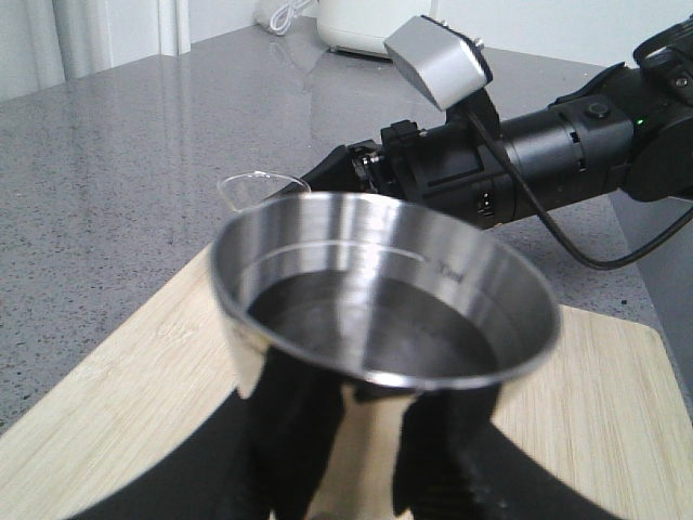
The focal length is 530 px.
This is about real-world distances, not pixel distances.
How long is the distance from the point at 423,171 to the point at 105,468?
195 millimetres

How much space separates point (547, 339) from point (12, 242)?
0.372 m

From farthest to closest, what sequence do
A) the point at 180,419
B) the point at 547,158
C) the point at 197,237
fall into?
the point at 197,237 → the point at 547,158 → the point at 180,419

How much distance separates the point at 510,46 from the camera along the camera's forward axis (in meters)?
1.244

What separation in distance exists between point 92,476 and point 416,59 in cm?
21.4

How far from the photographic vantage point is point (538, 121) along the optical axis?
29.3cm

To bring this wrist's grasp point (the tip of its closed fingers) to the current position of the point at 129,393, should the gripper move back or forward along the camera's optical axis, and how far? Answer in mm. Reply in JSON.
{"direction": "forward", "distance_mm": 117}

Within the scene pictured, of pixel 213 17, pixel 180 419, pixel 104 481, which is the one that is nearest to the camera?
pixel 104 481

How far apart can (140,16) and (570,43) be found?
92.7cm

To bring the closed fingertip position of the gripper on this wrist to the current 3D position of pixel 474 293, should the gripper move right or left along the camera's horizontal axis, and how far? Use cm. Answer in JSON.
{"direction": "right", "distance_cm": 2.2}

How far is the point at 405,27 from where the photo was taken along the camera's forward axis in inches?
10.26

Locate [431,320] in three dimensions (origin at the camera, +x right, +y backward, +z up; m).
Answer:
(0.015, -0.094, -0.014)

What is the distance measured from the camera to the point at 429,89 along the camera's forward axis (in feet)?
0.792

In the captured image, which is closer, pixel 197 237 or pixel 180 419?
pixel 180 419

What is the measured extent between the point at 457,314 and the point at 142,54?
0.809 meters

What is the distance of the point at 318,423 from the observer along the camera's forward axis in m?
0.061

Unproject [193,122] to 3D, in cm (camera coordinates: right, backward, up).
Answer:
(-16.7, -58.4, 12.6)

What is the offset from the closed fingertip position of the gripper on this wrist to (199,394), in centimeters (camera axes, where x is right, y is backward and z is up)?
(-6.5, -12.1, -3.6)

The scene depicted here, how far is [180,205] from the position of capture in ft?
1.382

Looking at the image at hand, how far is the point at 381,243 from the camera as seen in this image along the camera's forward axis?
9.5 centimetres

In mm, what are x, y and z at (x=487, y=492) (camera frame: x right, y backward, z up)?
(18, -67, -32)

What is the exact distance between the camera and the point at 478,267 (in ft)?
0.286

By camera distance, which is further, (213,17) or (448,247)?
(213,17)

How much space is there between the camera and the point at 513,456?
76mm

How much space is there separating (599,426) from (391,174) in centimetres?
16.1

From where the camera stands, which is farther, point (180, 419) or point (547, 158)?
point (547, 158)

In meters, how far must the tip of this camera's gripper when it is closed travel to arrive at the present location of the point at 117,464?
0.134
